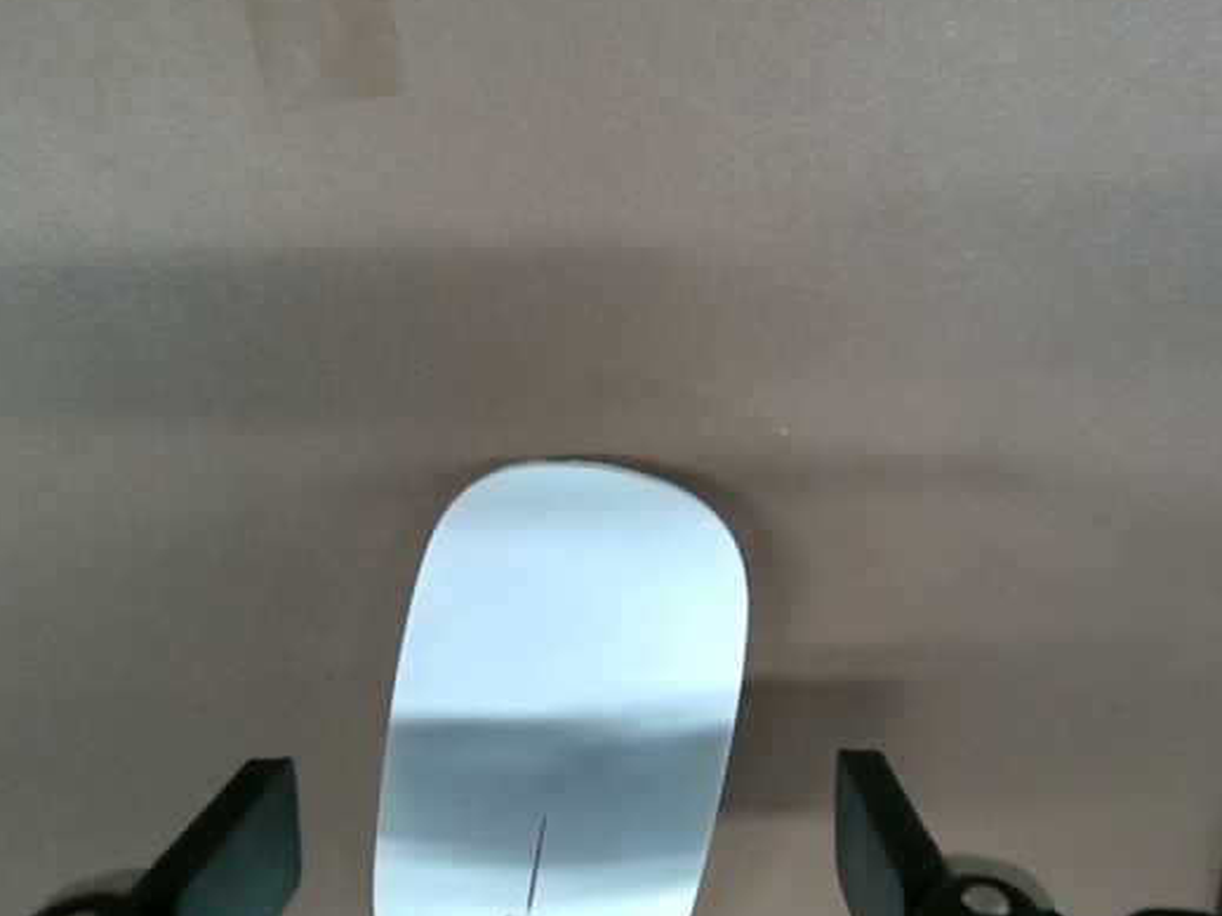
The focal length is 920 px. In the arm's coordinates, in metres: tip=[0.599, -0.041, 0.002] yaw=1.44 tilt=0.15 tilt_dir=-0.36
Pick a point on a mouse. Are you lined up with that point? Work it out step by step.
Mouse: at (563, 700)
Where the gripper would land: (571, 772)
Offset right in the picture: about 0.000 m
Offset up in the picture: about 0.017 m
Picture right, in the arm's axes = (cos(yaw), sin(yaw)) = (cos(1.44), sin(1.44)) = (0.130, 0.991)
Picture up, in the arm's axes = (-sin(yaw), cos(yaw)) = (-0.991, 0.130)
Move = offset right * picture right + offset up * picture up = 0.000 * (0.130, 0.991) + 0.017 * (-0.991, 0.130) = (-0.017, 0.002) m
New position = tip + move = (0.599, -0.041) + (-0.017, 0.002) = (0.582, -0.039) m
Distance to move = sqrt((-0.017)^2 + 0.002^2) = 0.017 m
Lined up (within 0.02 m)? 0.017 < 0.02, so yes
